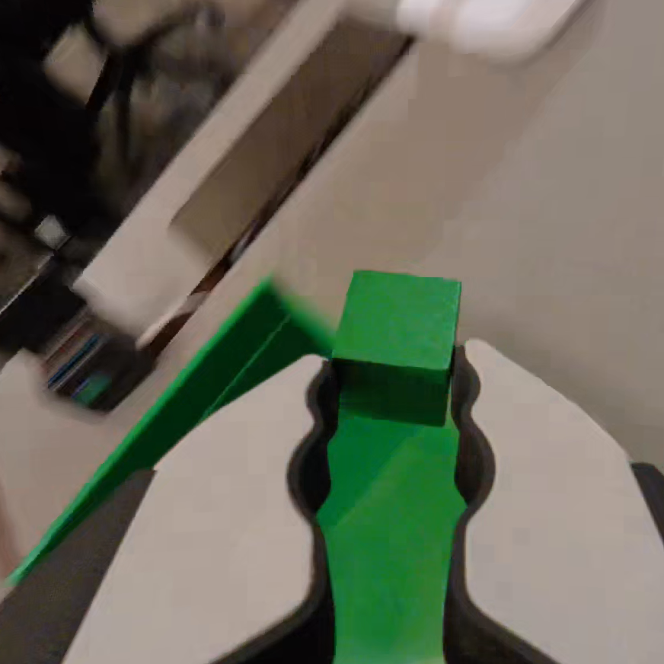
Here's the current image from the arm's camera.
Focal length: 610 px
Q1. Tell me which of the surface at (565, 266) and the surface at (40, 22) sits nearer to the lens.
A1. Depth-wise, of the surface at (565, 266) and the surface at (40, 22), the nearer is the surface at (565, 266).

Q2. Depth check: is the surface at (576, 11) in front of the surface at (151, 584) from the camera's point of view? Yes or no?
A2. No.

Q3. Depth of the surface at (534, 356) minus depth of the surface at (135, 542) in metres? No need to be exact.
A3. Relative to the surface at (135, 542), the surface at (534, 356) is further back by 0.25 meters.

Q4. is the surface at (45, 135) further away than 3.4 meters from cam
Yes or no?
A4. No.

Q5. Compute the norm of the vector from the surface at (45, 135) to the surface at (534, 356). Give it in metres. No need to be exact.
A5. The distance from the surface at (45, 135) to the surface at (534, 356) is 2.22 meters.

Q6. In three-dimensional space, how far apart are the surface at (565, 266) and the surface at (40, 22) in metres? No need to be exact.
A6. The Euclidean distance from the surface at (565, 266) to the surface at (40, 22) measures 1.98 meters.

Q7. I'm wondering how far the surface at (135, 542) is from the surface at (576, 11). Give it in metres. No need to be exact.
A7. The straight-line distance between the surface at (576, 11) and the surface at (135, 542) is 0.47 meters.

